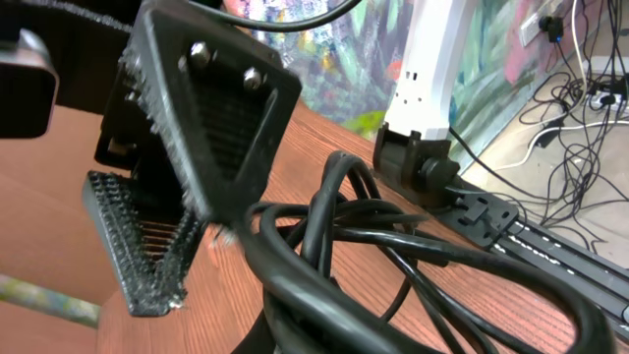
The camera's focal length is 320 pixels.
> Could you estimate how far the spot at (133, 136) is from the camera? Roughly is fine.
approx. 6 inches
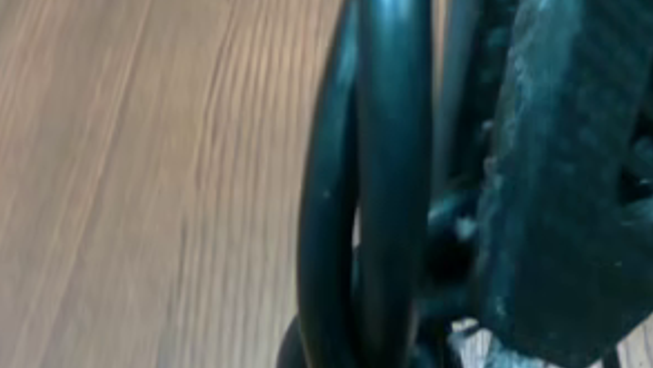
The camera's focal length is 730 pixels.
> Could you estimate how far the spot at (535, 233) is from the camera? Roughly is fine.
approx. 2 inches
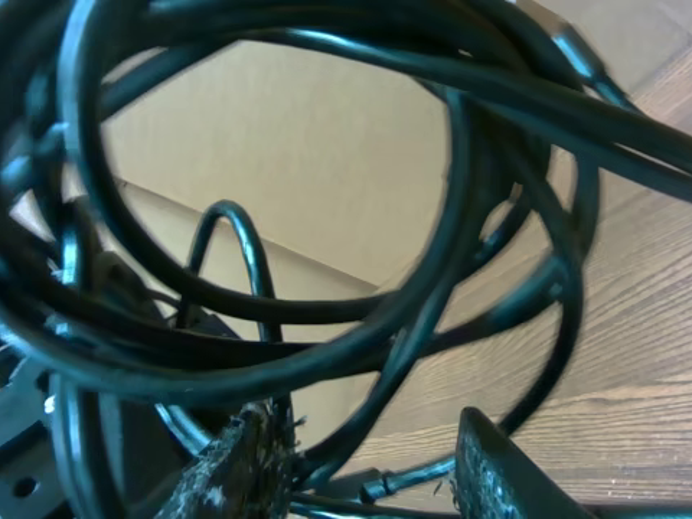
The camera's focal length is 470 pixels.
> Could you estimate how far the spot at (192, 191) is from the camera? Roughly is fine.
approx. 40 inches
